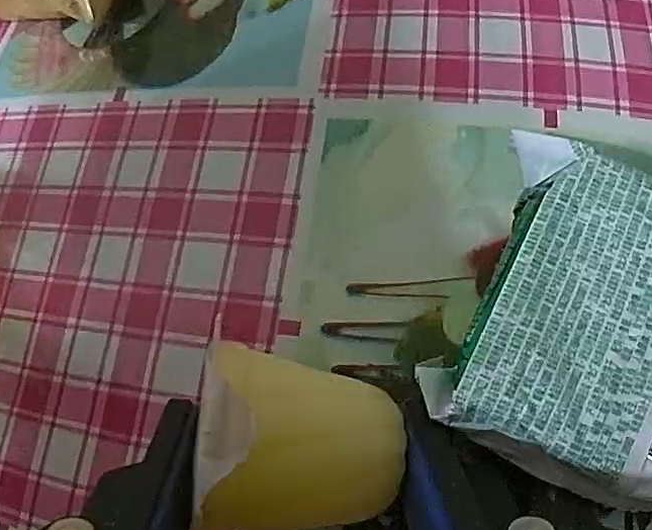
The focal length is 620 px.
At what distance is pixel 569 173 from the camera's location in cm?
11.6

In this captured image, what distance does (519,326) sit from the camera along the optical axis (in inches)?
4.16

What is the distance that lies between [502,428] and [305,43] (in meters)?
0.12

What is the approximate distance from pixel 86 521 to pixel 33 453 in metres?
0.07

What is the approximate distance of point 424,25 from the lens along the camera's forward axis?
16.3cm

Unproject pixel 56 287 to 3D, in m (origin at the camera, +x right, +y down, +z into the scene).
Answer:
(-0.072, 0.006, 0.155)

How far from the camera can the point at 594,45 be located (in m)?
0.15

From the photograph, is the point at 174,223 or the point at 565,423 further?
the point at 174,223

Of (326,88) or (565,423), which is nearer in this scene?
(565,423)

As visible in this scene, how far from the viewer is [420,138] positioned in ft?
0.50

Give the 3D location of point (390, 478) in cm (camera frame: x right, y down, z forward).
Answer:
(1.2, 3.9, 10.8)

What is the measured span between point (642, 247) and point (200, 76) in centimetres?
12.6

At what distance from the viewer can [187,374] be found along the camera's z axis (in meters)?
0.14

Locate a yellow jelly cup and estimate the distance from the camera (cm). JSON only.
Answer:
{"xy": [302, 441], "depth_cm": 10.3}

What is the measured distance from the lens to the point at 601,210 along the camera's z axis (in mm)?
110

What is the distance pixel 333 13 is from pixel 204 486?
0.436ft

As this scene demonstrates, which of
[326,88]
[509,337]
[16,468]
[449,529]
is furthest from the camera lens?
[326,88]

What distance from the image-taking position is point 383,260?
14.2 centimetres
